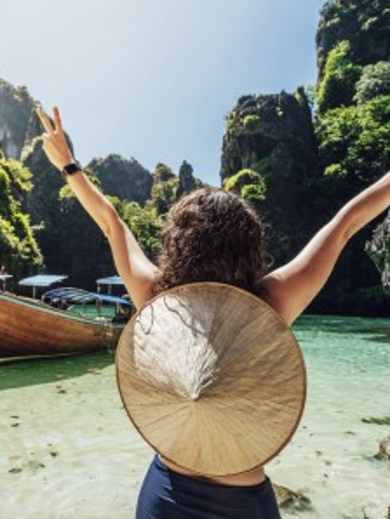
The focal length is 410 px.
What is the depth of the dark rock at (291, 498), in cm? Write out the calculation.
Opposite edges: (275, 494), (311, 506)
Actual size: about 27.3 cm
Apparent size = sqrt((311 - 275)^2 + (506 - 494)^2) = 38 px
Depth = focal length * actual size / apparent size = 410 * 27.3 / 38 = 294.6 cm
